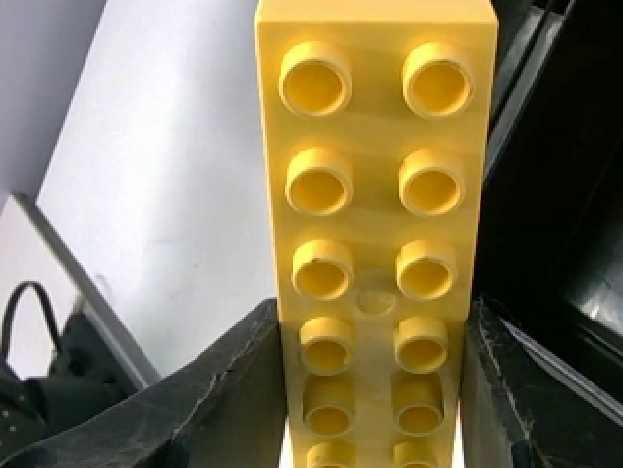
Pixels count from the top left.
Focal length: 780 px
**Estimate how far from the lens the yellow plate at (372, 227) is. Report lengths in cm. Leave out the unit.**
11.8

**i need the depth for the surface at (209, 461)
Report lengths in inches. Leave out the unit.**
3.5

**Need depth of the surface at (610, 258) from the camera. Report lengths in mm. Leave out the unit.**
330

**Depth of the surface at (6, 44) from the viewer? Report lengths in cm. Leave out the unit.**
75.0

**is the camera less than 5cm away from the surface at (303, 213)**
no

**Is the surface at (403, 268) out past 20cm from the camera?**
no

